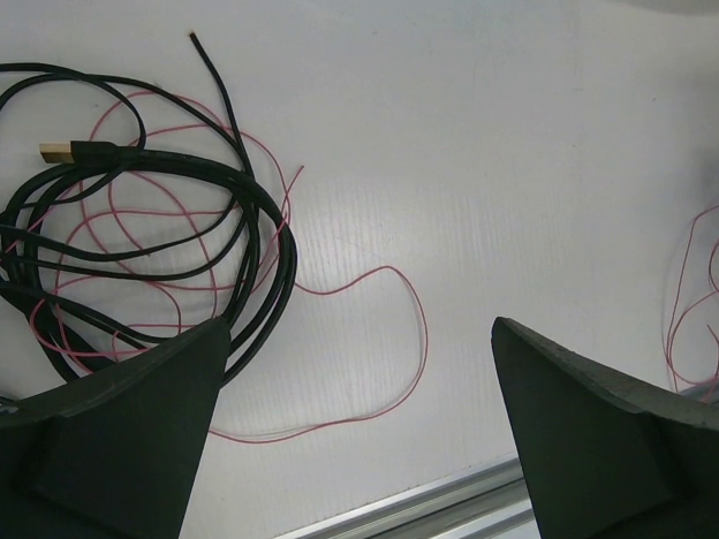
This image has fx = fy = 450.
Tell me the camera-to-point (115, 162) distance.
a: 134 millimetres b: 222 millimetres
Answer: b
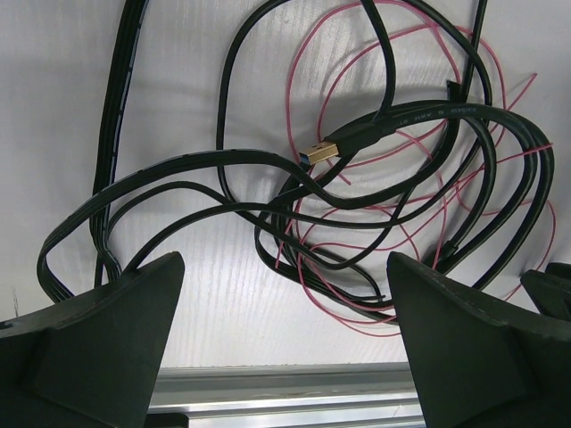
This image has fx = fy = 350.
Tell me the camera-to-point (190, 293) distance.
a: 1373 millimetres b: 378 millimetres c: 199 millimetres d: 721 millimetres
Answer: c
